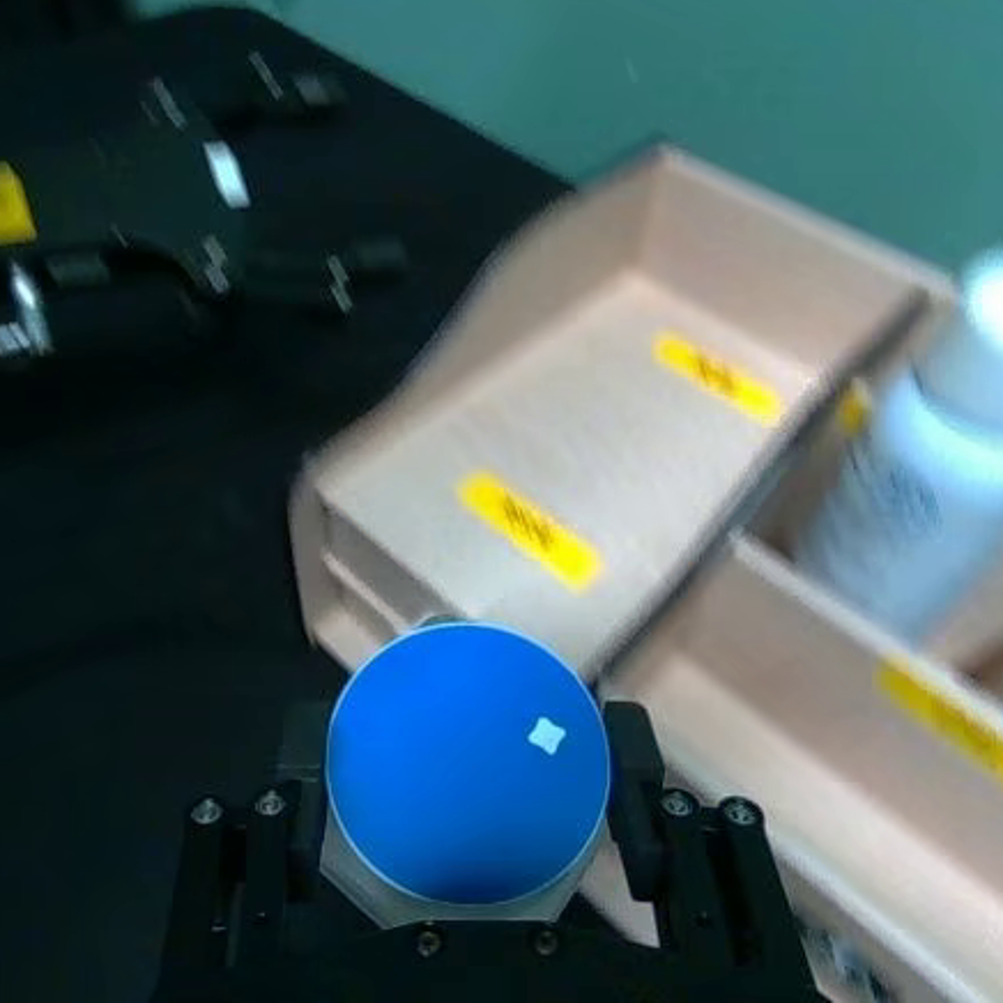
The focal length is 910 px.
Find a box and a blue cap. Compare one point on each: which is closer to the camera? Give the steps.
Box: at (615, 431), depth ≈ 31.1 cm
Blue cap: at (472, 764), depth ≈ 15.1 cm
Comparison: 15.1 < 31.1
Closer: blue cap
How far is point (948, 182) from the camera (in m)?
0.414
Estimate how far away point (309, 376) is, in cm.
44.7
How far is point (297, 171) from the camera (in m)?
0.579
